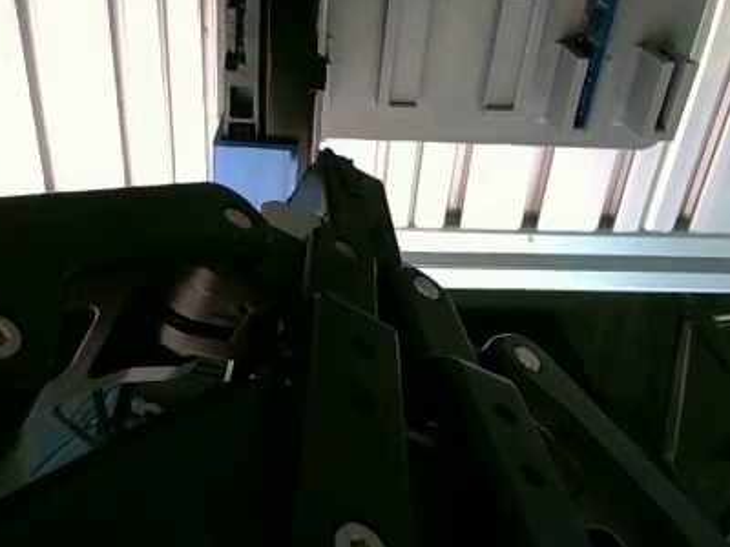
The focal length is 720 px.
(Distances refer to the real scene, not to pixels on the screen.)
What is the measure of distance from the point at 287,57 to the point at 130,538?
12.5 cm

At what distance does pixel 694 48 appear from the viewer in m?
0.329

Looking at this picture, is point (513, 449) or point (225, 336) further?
point (225, 336)

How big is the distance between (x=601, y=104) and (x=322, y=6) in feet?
0.686

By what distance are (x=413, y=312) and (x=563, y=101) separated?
0.751 feet

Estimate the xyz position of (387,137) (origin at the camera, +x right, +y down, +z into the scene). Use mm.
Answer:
(10, -63, 335)

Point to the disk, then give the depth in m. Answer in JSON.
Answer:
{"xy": [252, 22], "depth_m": 0.160}

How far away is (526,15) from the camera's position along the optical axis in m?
0.302

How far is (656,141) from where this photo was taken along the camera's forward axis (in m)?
0.353

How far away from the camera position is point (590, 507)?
0.102 metres

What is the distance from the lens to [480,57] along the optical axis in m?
0.316

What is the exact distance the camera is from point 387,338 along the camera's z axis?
0.098 metres

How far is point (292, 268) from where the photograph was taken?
0.117m

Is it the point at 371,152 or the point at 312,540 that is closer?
the point at 312,540

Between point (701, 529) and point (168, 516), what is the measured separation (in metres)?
0.071

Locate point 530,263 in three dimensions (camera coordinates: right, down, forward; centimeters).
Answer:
(8.6, -0.6, 39.2)

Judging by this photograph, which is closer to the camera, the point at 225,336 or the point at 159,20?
the point at 225,336

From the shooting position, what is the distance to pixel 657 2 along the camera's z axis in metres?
0.312
